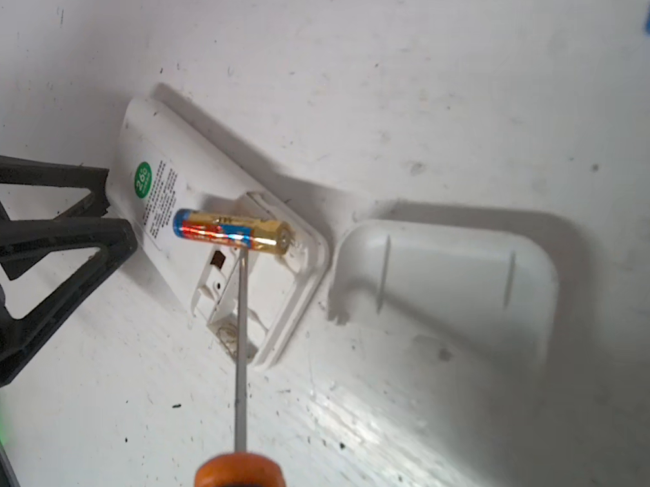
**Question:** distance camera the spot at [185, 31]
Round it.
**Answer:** approx. 19 centimetres

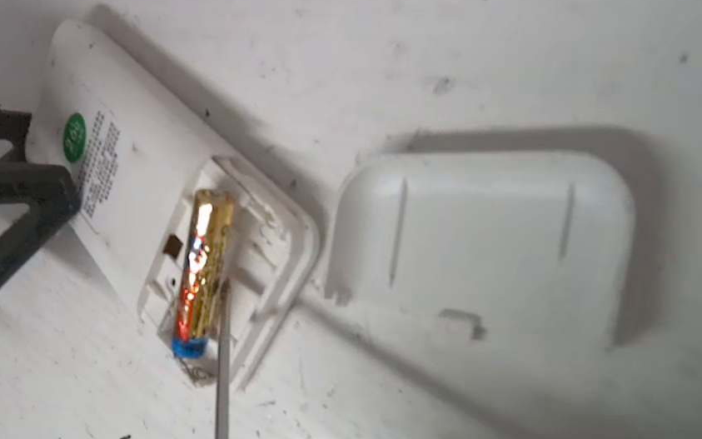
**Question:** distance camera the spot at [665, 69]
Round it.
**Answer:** approx. 10 centimetres

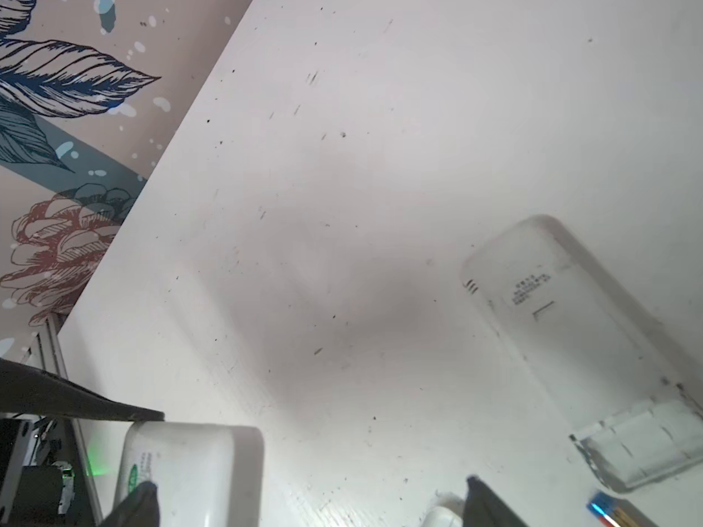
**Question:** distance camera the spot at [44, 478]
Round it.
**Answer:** approx. 37 centimetres

